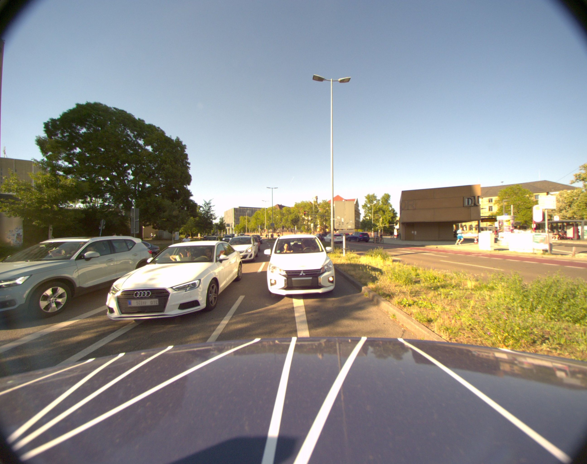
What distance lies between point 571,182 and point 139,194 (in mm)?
102312

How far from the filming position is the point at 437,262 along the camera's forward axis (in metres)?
10.9

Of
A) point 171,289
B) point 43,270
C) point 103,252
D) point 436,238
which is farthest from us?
point 436,238

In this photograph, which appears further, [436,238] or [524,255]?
[436,238]

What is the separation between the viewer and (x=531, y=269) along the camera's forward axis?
333 inches

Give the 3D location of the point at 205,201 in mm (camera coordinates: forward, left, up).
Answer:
(32903, 14152, 5173)

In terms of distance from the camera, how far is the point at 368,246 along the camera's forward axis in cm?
2343

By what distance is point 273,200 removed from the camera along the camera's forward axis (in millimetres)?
48167

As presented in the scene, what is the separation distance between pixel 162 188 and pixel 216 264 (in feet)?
95.2

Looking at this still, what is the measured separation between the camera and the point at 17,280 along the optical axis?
12.6ft

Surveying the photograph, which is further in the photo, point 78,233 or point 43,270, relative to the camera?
point 78,233

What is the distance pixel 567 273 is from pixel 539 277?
1.67 m

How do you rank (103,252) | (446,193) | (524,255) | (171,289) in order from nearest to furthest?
1. (171,289)
2. (103,252)
3. (524,255)
4. (446,193)

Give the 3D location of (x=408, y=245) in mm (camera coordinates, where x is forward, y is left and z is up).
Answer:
(23813, -13182, -1352)

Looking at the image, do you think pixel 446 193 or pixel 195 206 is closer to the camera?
pixel 446 193

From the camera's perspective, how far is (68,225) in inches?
398

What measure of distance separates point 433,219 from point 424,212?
1.48 meters

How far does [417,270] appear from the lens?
7919mm

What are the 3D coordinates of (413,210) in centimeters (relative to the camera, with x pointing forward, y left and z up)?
(3010, -1734, 347)

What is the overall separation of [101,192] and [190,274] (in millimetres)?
32906

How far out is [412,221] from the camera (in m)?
30.2

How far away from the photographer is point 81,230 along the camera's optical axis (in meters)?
29.6

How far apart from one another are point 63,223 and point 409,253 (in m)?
20.6
